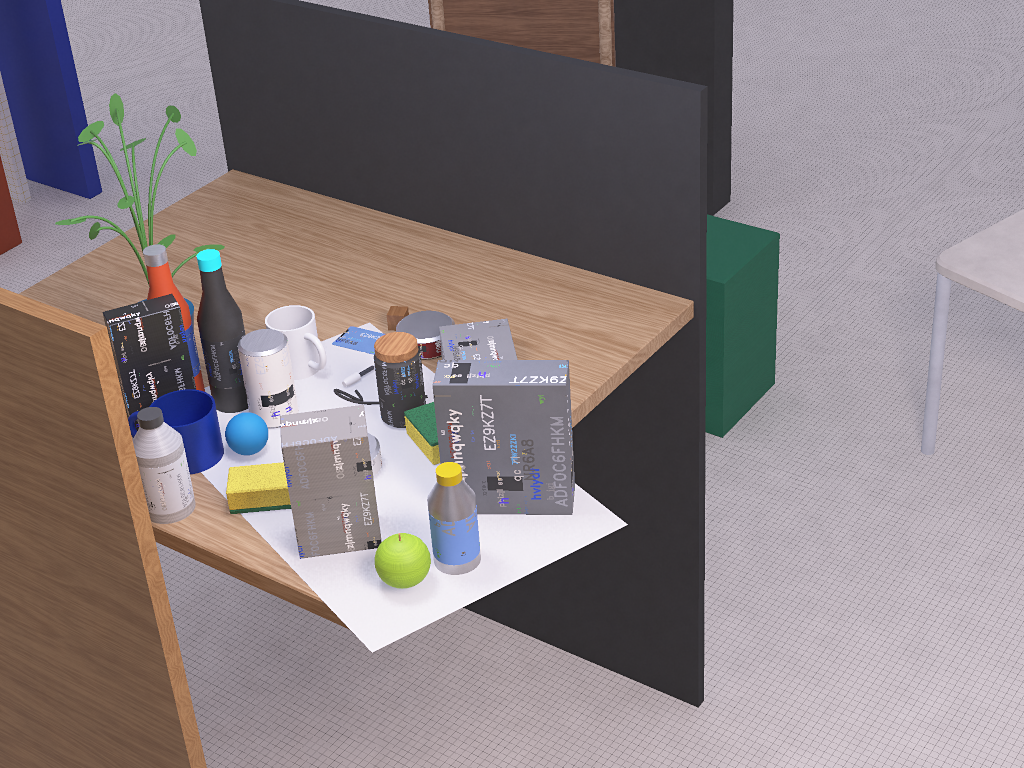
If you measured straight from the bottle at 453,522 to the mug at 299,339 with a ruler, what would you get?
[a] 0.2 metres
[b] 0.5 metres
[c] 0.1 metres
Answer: b
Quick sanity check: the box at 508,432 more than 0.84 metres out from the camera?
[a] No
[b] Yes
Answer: b
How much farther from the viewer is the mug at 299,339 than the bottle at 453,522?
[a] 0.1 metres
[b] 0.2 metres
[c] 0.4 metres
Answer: c
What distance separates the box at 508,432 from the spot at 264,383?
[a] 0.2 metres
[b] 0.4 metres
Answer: b
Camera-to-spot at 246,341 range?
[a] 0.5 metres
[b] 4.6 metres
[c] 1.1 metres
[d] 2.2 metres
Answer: d
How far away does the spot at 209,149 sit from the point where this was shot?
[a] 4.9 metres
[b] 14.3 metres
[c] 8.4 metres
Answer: a
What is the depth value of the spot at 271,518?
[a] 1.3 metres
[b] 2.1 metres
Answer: b
